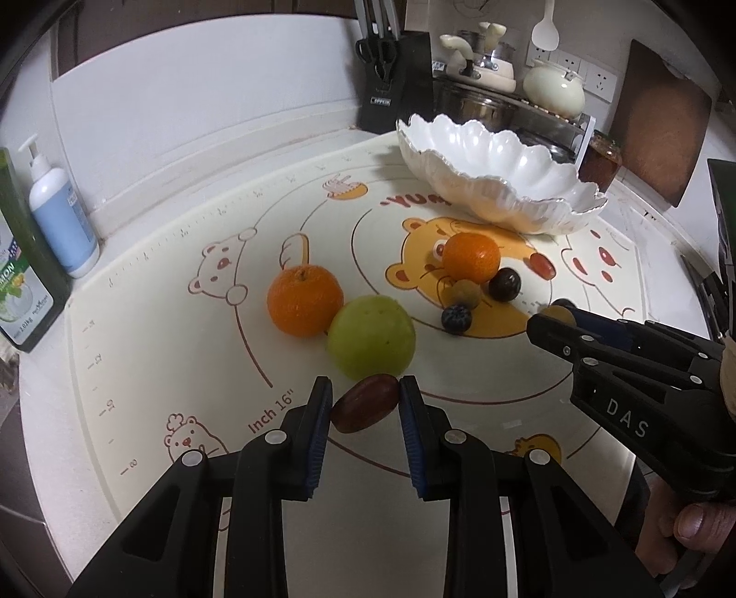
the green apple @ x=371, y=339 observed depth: 13.6 cm
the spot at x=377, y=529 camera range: 11.2 cm
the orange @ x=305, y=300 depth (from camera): 15.7 cm
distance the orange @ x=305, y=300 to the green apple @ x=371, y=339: 4.7 cm
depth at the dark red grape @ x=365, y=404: 11.2 cm
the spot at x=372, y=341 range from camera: 13.6 cm
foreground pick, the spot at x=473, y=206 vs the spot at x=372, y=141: the spot at x=473, y=206
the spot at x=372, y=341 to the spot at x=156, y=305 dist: 18.7 cm
